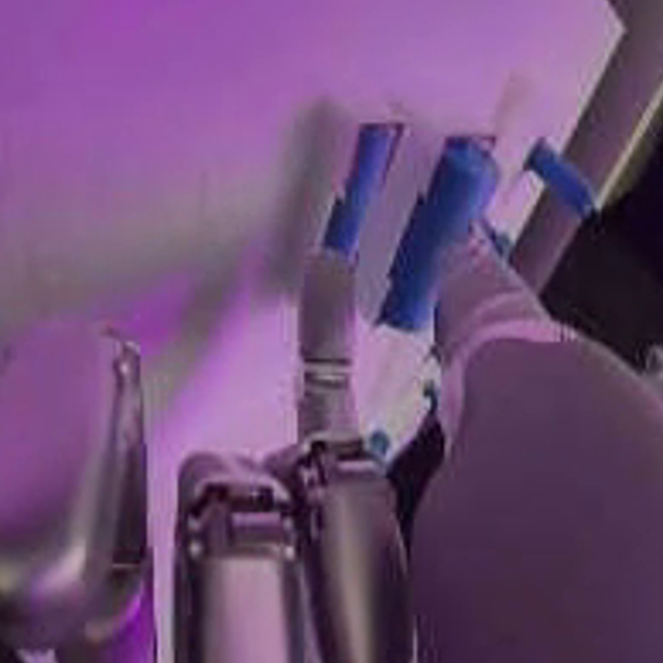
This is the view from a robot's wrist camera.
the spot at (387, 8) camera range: 113 millimeters.
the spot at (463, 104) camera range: 169 millimeters.
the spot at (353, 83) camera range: 121 millimeters.
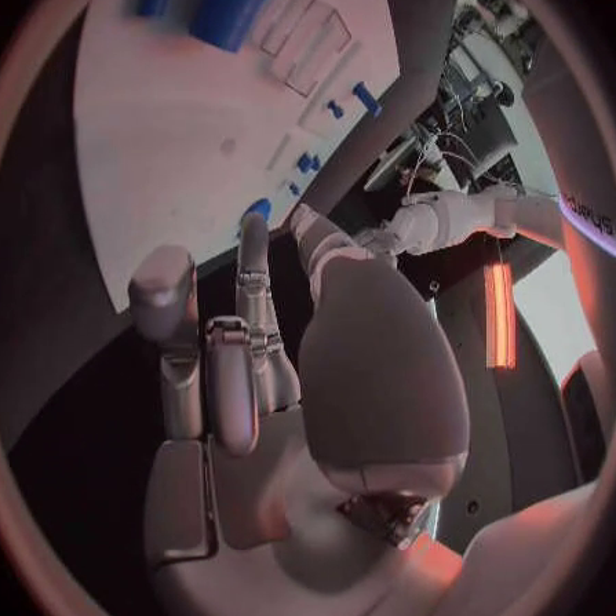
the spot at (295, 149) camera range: 228 millimeters.
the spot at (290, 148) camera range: 217 millimeters.
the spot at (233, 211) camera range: 249 millimeters.
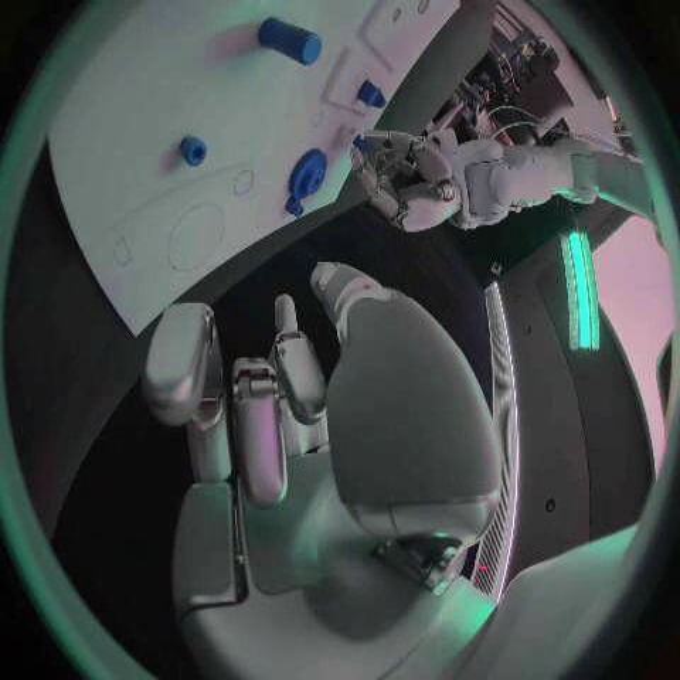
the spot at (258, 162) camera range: 142 millimeters.
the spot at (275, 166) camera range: 165 millimeters.
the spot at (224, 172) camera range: 119 millimeters.
